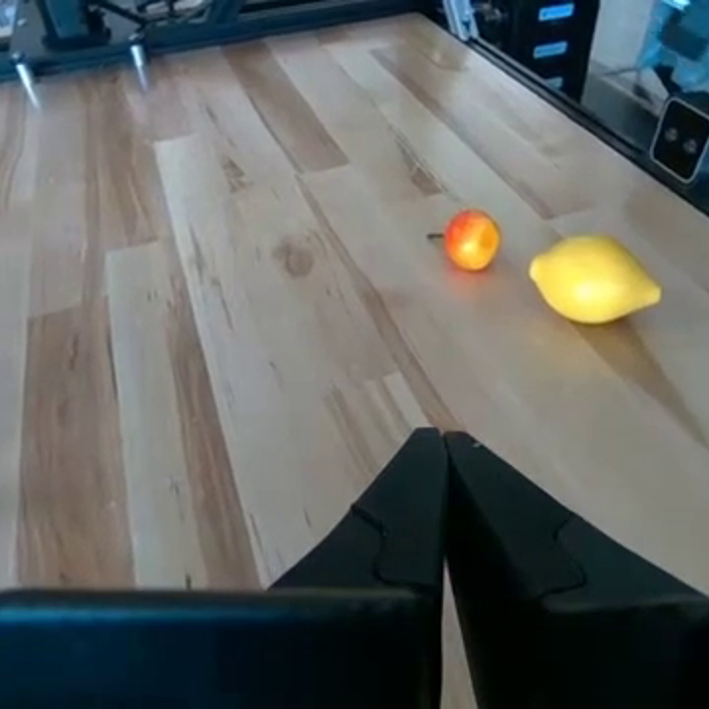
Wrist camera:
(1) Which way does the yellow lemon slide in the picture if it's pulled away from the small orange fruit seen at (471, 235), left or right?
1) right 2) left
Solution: 1
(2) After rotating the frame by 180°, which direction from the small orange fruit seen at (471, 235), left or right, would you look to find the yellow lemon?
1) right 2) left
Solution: 2
